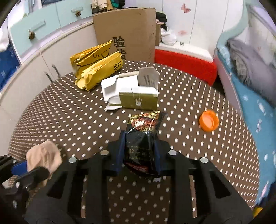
the orange plastic bottle cap seen at (x=208, y=121) observed depth: 12.3 cm
nearer of the opened olive-and-white cardboard carton seen at (x=132, y=93) and the black foil snack packet seen at (x=141, y=138): The black foil snack packet
point (x=200, y=31) ↔ the opened olive-and-white cardboard carton seen at (x=132, y=93) distance: 142.3 cm
point (x=164, y=38) z distance from camera: 98.8 cm
range to point (x=98, y=47): 16.1 cm
range point (x=147, y=136) to the black foil snack packet seen at (x=141, y=138): 0.5 cm
distance camera to point (x=200, y=31): 90.1 cm
